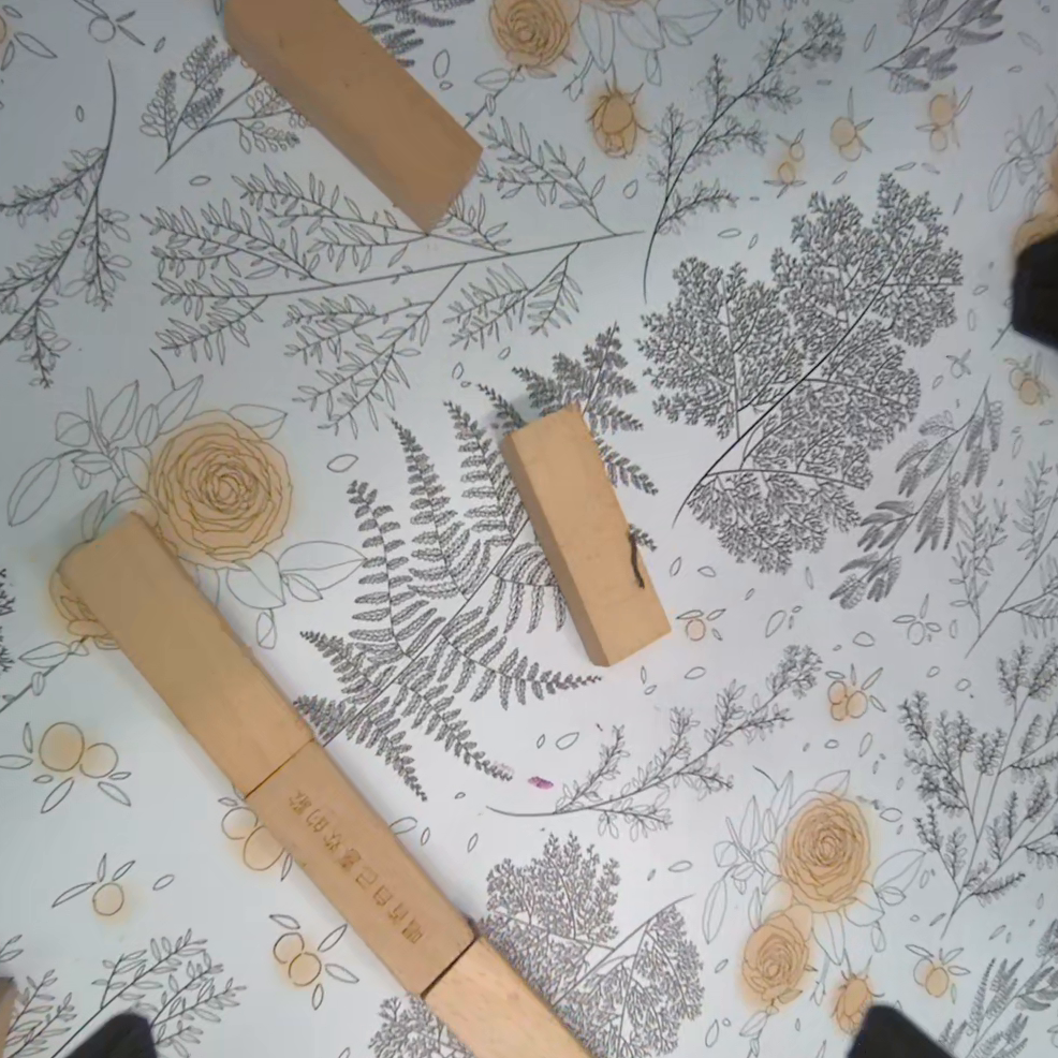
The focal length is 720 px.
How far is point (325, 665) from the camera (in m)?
0.219
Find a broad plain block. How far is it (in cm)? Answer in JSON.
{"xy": [485, 1003], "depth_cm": 21.7}
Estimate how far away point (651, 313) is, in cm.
24.8
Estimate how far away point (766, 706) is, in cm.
25.9
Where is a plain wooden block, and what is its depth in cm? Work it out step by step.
Location: (299, 38)
Edge pixels: (317, 127), (387, 52)
Span in pixels = sqrt((387 - 317)^2 + (127 - 52)^2) = 103 px
Physical span ≈ 2.8 cm
Depth = focal length * physical span / span in pixels = 720 * 2.8 / 103 = 19.6 cm
